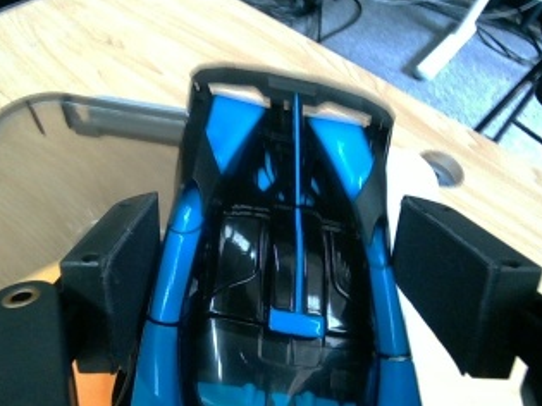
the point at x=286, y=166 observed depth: 0.094 m
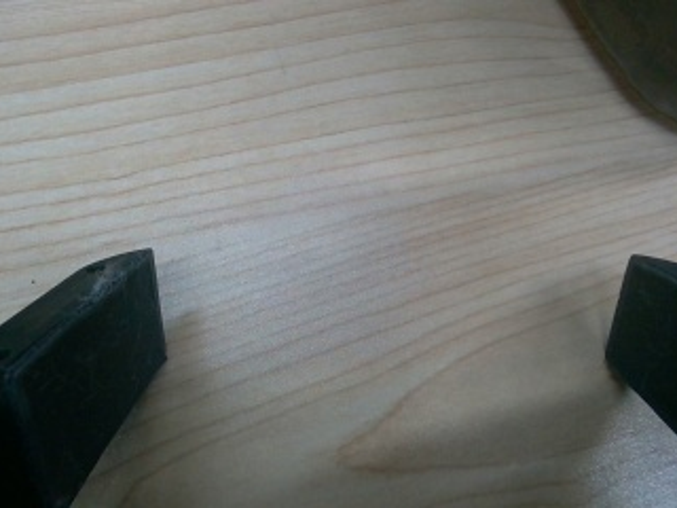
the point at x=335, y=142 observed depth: 0.119 m
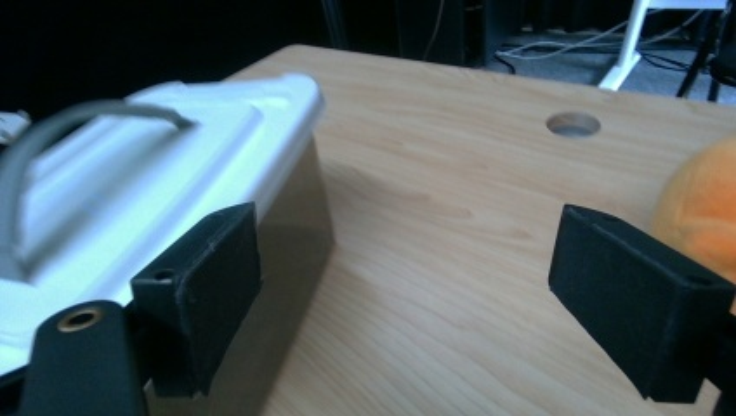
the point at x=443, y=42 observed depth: 1.526 m
